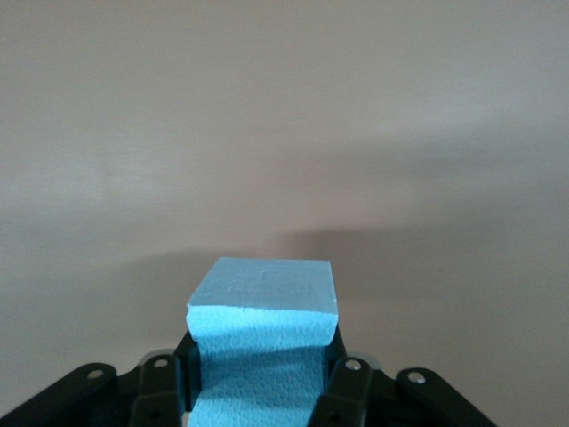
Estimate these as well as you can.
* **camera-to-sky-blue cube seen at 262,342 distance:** 12.3 cm
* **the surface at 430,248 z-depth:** 27.5 cm
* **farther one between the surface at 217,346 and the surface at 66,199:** the surface at 66,199
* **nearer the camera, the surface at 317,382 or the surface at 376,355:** the surface at 317,382
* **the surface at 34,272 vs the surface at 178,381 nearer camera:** the surface at 178,381
